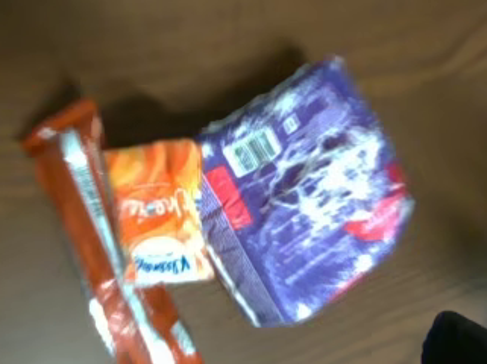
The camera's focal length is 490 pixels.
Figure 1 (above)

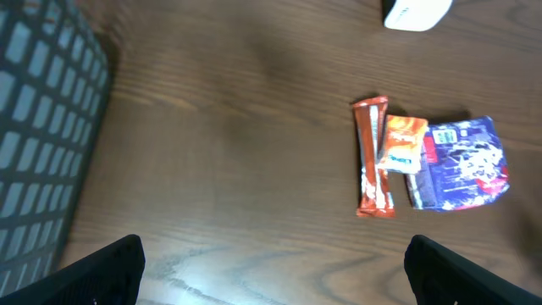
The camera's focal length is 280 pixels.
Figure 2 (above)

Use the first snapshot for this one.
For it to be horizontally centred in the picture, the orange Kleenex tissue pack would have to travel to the right.
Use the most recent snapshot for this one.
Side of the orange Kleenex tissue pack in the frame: right.
